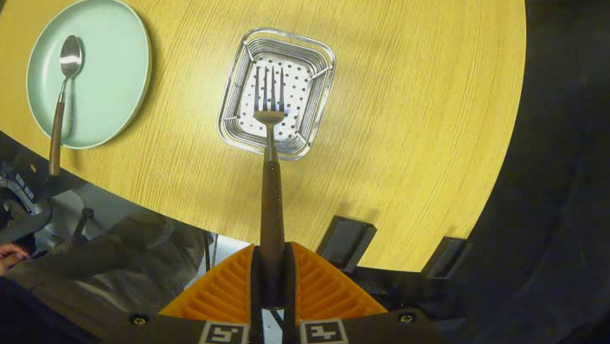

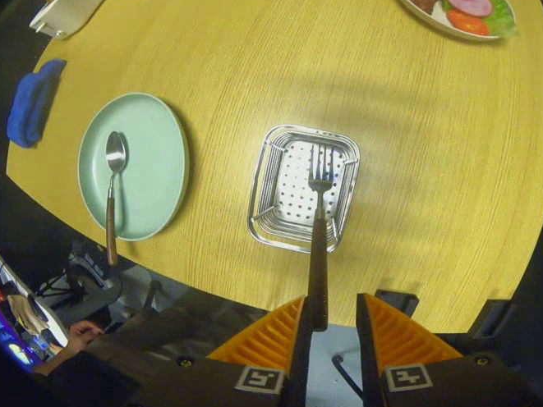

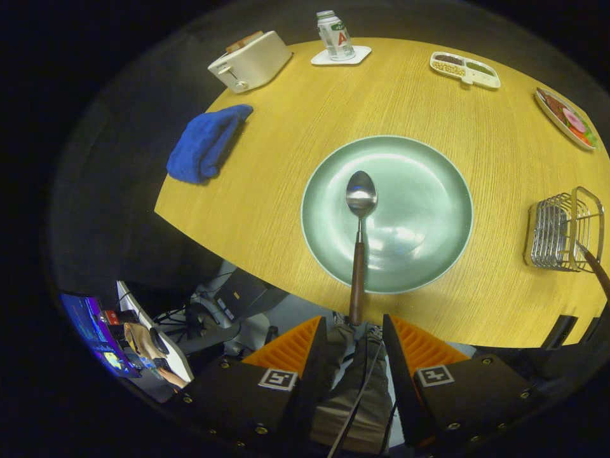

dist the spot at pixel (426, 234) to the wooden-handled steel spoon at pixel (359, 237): 8 cm
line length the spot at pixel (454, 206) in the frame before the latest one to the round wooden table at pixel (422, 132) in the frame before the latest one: 11 cm
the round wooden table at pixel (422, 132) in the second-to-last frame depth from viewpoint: 26 cm
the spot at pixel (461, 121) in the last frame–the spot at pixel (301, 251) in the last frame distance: 34 cm
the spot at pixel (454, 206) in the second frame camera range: 26 cm
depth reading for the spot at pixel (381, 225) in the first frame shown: 34 cm
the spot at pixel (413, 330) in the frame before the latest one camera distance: 9 cm
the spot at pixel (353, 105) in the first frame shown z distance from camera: 30 cm
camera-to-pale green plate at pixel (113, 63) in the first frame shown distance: 26 cm
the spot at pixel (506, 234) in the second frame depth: 24 cm
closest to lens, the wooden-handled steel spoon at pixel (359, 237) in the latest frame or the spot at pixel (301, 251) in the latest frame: the wooden-handled steel spoon at pixel (359, 237) in the latest frame
